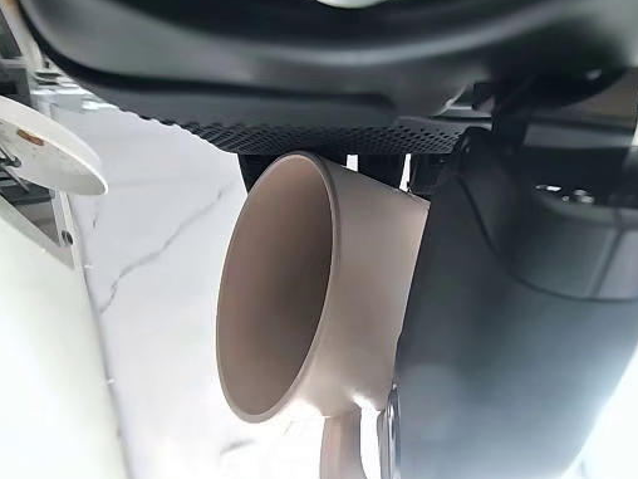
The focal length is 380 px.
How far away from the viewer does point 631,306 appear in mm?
57

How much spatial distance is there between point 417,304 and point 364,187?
4.0cm

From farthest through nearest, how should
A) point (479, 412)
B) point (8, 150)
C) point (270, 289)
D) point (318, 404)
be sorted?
point (8, 150) → point (270, 289) → point (318, 404) → point (479, 412)

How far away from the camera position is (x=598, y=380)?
0.210 ft

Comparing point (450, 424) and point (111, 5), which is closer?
point (111, 5)

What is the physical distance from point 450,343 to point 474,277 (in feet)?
0.050

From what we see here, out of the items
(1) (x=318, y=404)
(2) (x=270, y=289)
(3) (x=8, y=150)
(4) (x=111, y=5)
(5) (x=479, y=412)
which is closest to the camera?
(4) (x=111, y=5)

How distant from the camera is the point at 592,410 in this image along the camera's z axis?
0.222 ft

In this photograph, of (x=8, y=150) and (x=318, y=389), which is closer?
(x=318, y=389)

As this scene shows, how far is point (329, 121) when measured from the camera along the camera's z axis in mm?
67

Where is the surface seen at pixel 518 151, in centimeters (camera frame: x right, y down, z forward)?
(3.2, -1.4, 5.8)

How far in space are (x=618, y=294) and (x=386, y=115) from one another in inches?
1.88

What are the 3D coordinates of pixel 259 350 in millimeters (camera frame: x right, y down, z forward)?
(-21, 40, 144)

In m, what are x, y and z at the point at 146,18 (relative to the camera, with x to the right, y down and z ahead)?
(-0.021, -0.027, 0.048)

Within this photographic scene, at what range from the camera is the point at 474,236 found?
63 millimetres

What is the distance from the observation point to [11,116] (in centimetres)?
39.6

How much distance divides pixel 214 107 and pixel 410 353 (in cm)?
6.1

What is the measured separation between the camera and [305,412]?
103 millimetres

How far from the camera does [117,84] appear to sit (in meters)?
0.062

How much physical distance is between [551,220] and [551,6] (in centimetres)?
2.8

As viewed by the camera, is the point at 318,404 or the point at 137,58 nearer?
the point at 137,58

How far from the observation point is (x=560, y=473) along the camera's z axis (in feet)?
0.251

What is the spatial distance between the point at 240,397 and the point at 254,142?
0.081m
